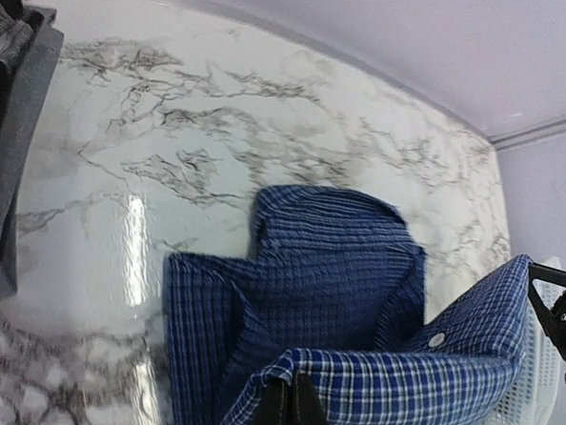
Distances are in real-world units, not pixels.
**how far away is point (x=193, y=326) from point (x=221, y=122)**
15.6 cm

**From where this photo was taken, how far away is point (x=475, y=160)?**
51.9 cm

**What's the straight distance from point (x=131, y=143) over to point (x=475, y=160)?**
56.0 cm

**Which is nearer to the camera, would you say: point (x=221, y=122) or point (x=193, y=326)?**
Point (x=193, y=326)

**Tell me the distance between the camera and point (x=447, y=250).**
40.4 cm

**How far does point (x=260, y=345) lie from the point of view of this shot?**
21.2 cm

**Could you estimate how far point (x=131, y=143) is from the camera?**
20.6 cm

